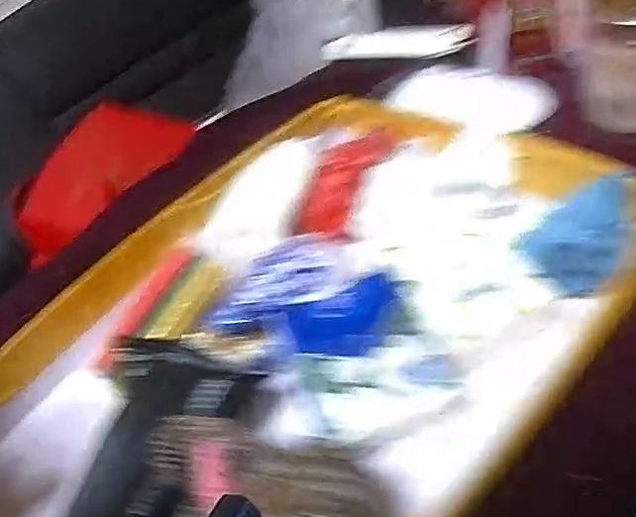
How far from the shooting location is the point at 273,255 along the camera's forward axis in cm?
29.9

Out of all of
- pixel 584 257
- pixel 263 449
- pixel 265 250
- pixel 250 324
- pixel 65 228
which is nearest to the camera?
pixel 263 449

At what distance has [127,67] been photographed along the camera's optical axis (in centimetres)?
117.6

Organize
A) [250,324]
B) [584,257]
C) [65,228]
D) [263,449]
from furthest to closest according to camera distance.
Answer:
[65,228] > [250,324] > [584,257] > [263,449]

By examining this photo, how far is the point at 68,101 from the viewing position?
111.3 centimetres

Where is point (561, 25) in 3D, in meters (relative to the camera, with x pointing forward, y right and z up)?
(0.397, 0.167, 0.176)

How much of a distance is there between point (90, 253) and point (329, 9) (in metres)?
0.863

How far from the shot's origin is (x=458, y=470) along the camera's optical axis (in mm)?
204

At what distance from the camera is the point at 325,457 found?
7.13 inches

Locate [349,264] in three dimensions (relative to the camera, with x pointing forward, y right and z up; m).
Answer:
(0.279, 0.014, -0.003)

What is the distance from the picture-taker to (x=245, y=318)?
0.270 meters

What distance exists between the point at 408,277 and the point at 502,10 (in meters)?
0.253

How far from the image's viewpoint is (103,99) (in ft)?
3.781

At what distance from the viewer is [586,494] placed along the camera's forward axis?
18.4 cm

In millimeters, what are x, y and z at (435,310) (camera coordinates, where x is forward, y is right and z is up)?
(238, 46, -21)

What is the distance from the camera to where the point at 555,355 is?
21.2 cm

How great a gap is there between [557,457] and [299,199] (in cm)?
17.9

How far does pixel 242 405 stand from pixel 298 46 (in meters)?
0.842

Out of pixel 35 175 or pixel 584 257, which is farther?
pixel 35 175

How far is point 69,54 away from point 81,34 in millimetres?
51

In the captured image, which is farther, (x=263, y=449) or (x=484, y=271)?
(x=484, y=271)

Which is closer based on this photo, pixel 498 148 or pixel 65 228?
pixel 498 148

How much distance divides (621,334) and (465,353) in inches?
2.88
